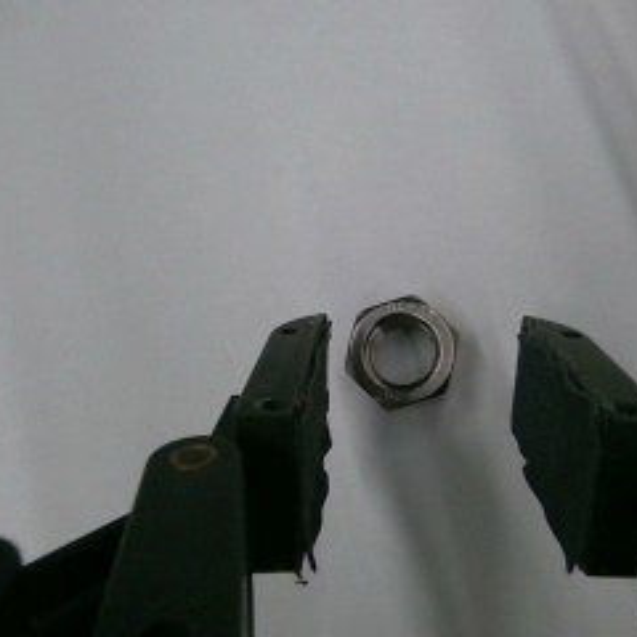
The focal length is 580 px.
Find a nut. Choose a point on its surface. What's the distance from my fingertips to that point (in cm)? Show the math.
Where the fingertips would meet: pixel (411, 351), depth ≈ 11.2 cm
Nut: pixel (402, 311), depth ≈ 12.1 cm
Ahead = object depth − fingertip depth = 12.1 − 11.2 = 0.9 cm
Right of the fingertips ≈ -0.1 cm
Down from the fingertips ≈ -0.8 cm
Distance = √(ahead² + right² + down²) = √(0.9² + (-0.1)² + (-0.8)²) = 1.2 cm
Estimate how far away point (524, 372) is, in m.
0.095
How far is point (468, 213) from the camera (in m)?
0.132
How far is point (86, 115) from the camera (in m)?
0.151
